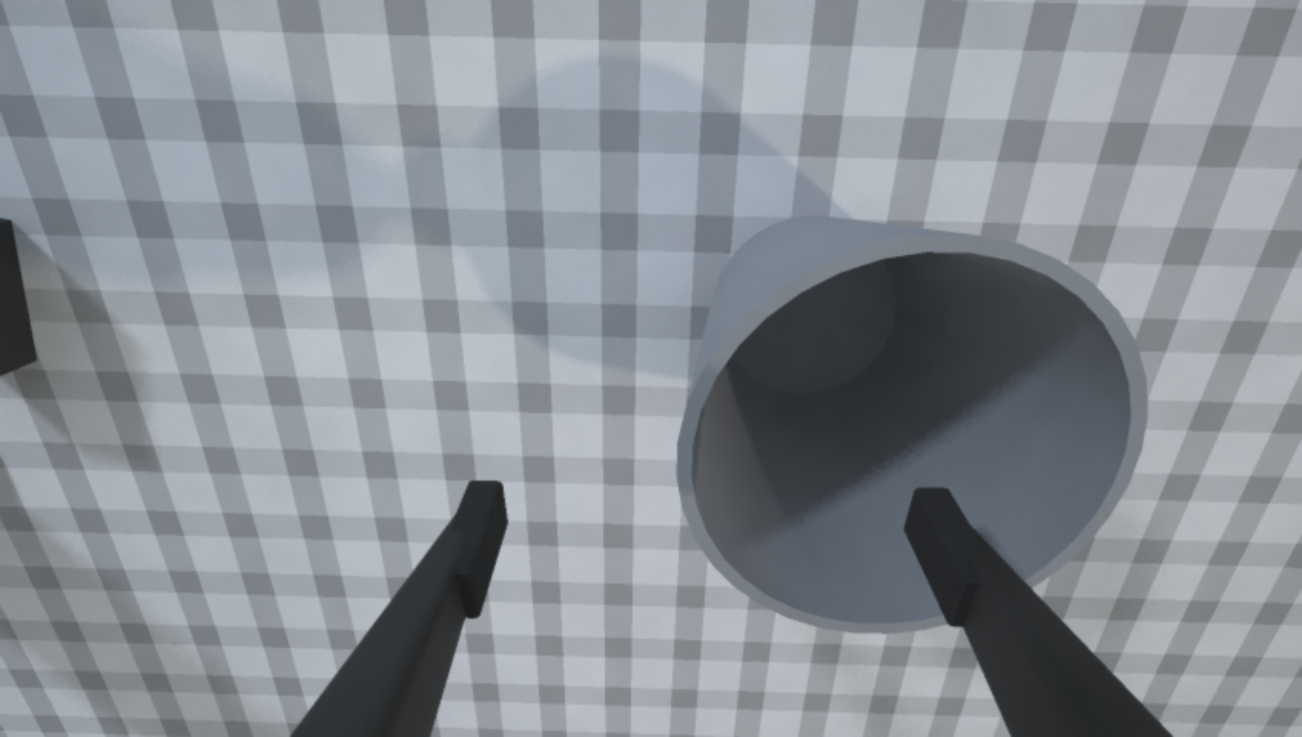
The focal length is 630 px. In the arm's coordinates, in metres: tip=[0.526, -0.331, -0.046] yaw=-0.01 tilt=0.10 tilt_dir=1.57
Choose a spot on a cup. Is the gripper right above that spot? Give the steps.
Cup: pixel (900, 413)
Spot straight below the gripper: (701, 459)
Offset right in the image ≈ 0.062 m
Offset up in the image ≈ -0.012 m (measured parallel to the ground, though from here the point appears above the landing spot)
Image right, in the arm's axes = (cos(yaw), sin(yaw)) = (cos(-0.01), sin(-0.01)) = (1.000, -0.010)
Image up, in the arm's axes = (-sin(yaw), cos(yaw)) = (0.010, 1.000)
Move = offset right * image right + offset up * image up = 0.062 * (1.000, -0.010) + (-0.012) * (0.010, 1.000) = (0.062, -0.013) m
New position = tip + move = (0.526, -0.331) + (0.062, -0.013) = (0.588, -0.344) m
Distance to move = sqrt(0.062^2 + (-0.013)^2) = 0.063 m
Lined up (within 0.02 m)? 0.063 >= 0.02, so no
